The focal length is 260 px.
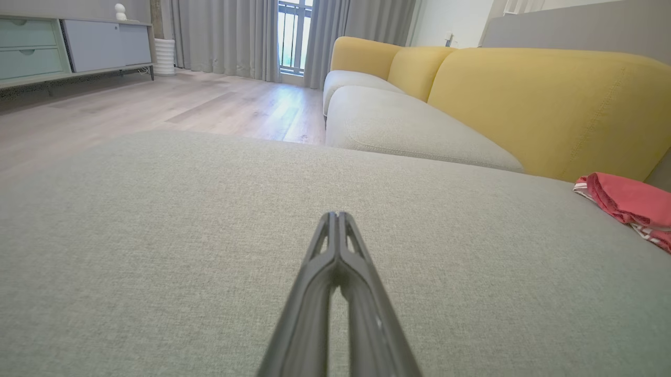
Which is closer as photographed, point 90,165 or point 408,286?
point 408,286

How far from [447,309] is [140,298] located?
0.22m

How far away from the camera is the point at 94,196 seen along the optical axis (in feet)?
0.82

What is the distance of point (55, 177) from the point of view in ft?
0.90

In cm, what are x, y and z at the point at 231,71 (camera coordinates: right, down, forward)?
(-139.3, -171.7, 338.6)

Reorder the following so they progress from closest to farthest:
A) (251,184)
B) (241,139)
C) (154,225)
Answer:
(154,225), (251,184), (241,139)

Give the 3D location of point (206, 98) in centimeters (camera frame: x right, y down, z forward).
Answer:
(-107.8, -84.2, 211.0)

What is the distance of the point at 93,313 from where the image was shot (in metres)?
0.16

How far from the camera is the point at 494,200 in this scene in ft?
1.17

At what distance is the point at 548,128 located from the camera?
716 millimetres

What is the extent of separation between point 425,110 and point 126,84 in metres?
2.50

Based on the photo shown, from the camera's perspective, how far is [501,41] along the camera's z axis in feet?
4.69

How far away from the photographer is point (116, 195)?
25.3 cm

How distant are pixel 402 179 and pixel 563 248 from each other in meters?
0.20

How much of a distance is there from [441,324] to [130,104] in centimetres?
221.4

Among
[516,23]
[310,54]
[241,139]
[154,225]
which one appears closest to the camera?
[154,225]

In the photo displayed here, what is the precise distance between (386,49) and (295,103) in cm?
103.4

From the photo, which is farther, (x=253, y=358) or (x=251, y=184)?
(x=251, y=184)

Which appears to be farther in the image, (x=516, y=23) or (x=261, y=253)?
(x=516, y=23)

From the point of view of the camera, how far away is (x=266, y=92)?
8.946 feet

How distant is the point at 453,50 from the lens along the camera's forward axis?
150.1cm

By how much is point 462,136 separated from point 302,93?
8.463 ft

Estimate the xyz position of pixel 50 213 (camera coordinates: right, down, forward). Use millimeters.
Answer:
(-261, 13, 221)
